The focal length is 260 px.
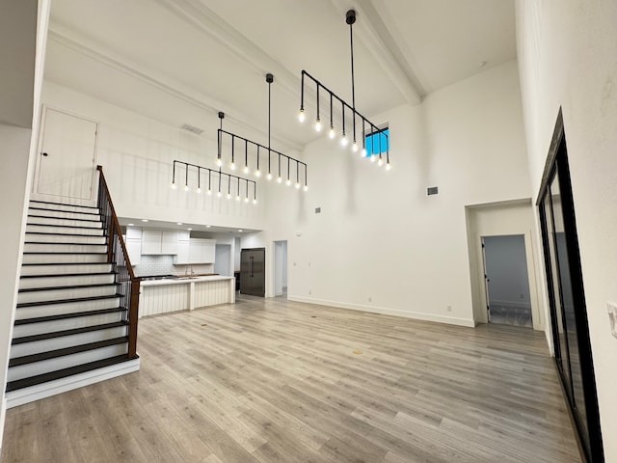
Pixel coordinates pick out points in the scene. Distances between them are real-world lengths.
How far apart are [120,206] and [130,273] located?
3.68 m

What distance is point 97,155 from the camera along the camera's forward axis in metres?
6.20

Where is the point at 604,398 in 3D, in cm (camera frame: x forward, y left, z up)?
(121, -140, -79)

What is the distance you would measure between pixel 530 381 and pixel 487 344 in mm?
1232

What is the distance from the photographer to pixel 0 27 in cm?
126

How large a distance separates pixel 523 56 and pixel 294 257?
23.0ft

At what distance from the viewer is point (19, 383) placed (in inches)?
106

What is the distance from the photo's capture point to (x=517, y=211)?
5.11m

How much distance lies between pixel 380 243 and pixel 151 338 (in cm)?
528

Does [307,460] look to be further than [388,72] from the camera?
No

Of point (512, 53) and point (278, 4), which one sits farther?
point (512, 53)

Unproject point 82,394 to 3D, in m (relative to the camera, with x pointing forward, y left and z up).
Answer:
(2.81, 2.48, -1.78)

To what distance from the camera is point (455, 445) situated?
6.53 feet

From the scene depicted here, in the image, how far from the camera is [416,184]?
5.95 m

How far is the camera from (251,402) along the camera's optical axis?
8.57 ft

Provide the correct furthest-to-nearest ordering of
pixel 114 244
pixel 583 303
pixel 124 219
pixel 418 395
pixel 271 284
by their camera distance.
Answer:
pixel 271 284
pixel 124 219
pixel 114 244
pixel 418 395
pixel 583 303

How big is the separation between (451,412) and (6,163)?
14.4 ft

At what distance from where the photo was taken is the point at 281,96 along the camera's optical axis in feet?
19.4

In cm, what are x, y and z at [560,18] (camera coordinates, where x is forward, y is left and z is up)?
(130, -128, 108)

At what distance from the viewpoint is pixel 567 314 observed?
2.10 metres

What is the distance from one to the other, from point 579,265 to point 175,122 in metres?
8.31

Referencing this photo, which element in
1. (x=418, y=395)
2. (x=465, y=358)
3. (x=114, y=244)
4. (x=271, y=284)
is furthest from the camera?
(x=271, y=284)

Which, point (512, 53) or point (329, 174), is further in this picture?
point (329, 174)
